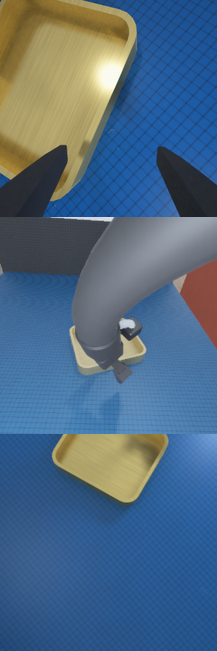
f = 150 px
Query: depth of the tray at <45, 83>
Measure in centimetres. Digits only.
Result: 18.7
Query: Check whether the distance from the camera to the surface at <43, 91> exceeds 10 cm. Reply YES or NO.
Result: YES
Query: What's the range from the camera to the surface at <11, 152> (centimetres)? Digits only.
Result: 18.5
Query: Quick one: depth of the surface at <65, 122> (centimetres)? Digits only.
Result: 17.6
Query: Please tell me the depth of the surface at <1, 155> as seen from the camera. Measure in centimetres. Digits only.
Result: 17.1
